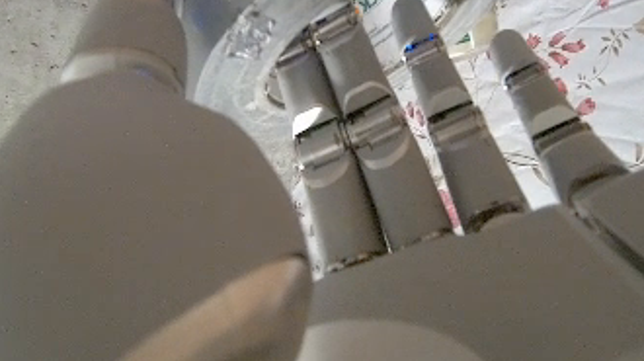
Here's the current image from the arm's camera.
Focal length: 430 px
The spot at <12, 92> lies at roughly 78.3 centimeters from the camera.
The spot at <625, 135> lies at roughly 41.9 centimeters from the camera.
The spot at <586, 94> lies at roughly 44.5 centimeters from the camera.
